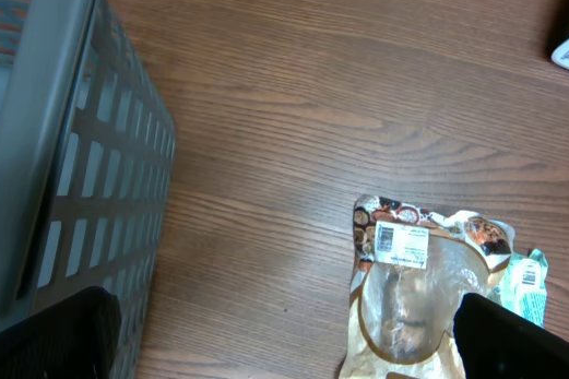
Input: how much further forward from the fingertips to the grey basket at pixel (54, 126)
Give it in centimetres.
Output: Approx. 3.1 centimetres.
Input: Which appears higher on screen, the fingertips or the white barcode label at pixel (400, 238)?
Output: The white barcode label at pixel (400, 238) is higher in the image.
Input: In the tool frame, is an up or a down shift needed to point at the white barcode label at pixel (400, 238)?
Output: Go down.
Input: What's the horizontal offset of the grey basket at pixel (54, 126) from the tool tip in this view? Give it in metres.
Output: I'd say 0.068 metres left.
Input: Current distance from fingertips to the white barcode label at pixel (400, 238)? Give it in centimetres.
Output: Estimated at 26.9 centimetres.
